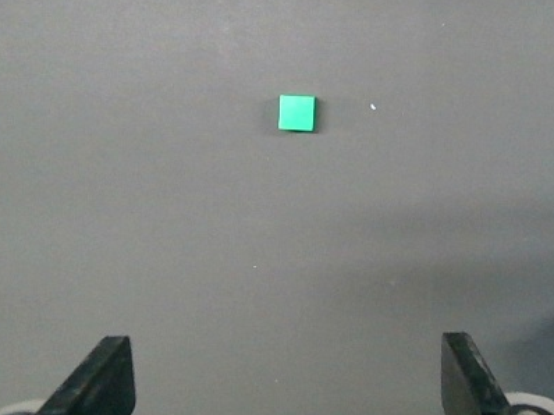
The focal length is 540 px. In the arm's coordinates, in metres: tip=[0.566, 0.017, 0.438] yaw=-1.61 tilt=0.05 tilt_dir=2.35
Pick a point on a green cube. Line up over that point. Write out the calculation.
Green cube: at (295, 109)
Where the gripper would land: (327, 173)
Offset right in the picture ≈ -0.031 m
Offset up in the picture ≈ 0.073 m
Picture right, in the arm's axes = (cos(yaw), sin(yaw)) = (cos(-1.61), sin(-1.61)) = (-0.039, -0.999)
Picture up, in the arm's axes = (-sin(yaw), cos(yaw)) = (0.999, -0.039)
Move = offset right × picture right + offset up × picture up = -0.031 × (-0.039, -0.999) + 0.073 × (0.999, -0.039) = (0.074, 0.028) m
New position = tip + move = (0.566, 0.017) + (0.074, 0.028) = (0.640, 0.045) m
Length of the move = √(0.074² + 0.028²) = 0.079 m
Lined up already (within 0.02 m)? 0.079 ≥ 0.02, so no
